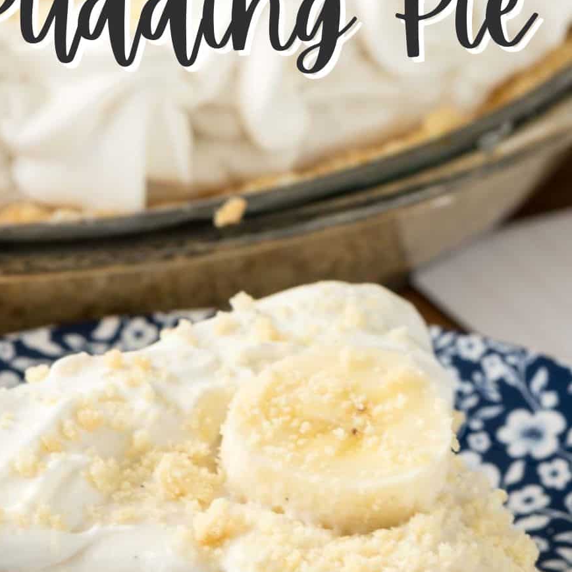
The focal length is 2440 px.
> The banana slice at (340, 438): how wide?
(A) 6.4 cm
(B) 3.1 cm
B
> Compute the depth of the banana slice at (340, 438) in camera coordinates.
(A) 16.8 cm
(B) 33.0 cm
B
